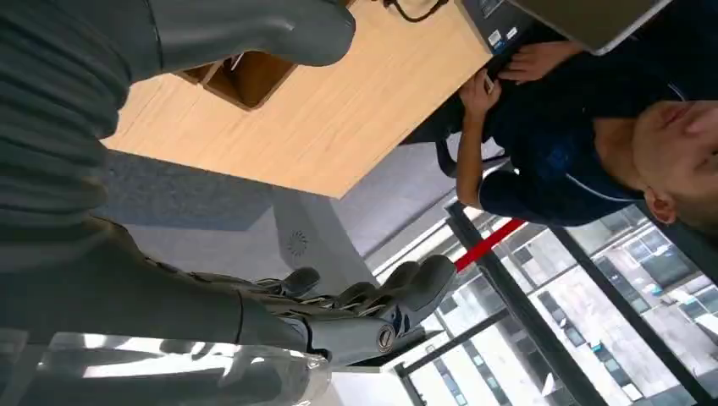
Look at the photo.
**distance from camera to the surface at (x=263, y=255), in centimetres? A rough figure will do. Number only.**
274

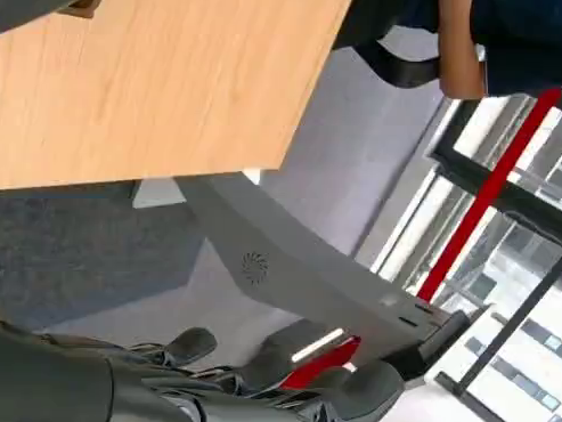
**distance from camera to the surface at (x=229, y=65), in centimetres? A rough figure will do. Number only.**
48

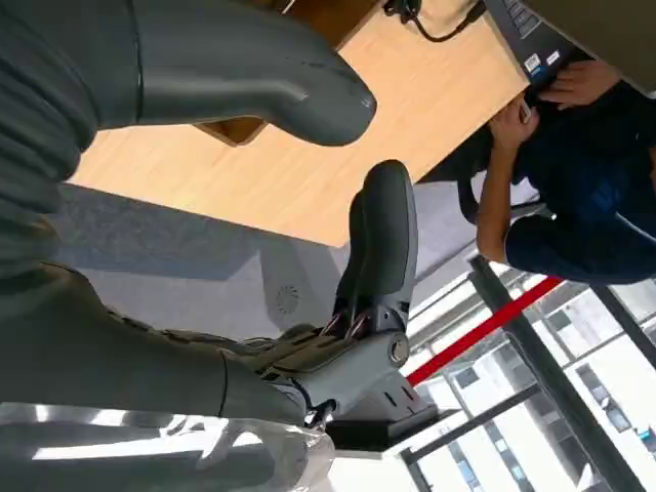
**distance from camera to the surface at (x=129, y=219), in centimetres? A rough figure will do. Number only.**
172

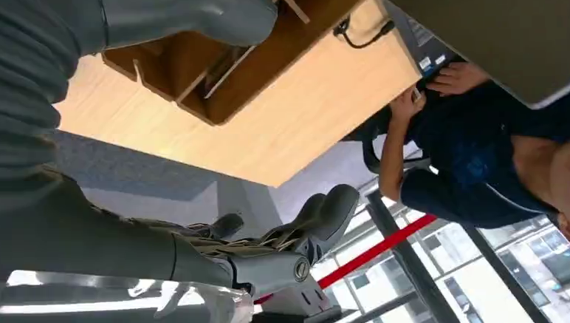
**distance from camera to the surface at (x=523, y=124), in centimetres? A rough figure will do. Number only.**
64

